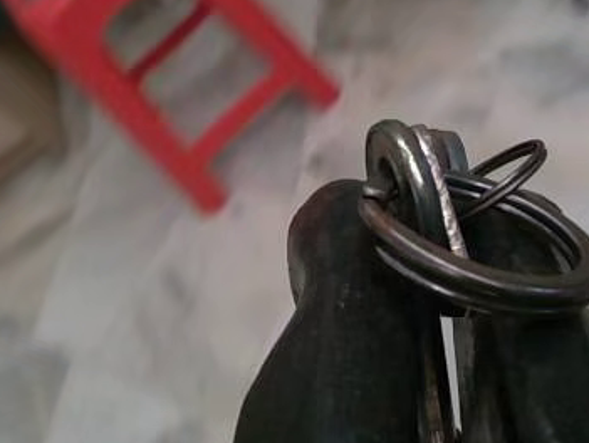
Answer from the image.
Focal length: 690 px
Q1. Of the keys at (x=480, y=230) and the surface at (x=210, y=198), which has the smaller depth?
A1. The keys at (x=480, y=230) is closest.

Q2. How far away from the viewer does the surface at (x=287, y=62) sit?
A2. The depth is 1123mm.

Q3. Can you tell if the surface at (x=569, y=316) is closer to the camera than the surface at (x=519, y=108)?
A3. Yes

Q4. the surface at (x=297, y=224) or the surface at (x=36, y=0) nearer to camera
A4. I'd say the surface at (x=297, y=224).

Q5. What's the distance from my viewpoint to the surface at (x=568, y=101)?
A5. It's roughly 978mm from the lens.

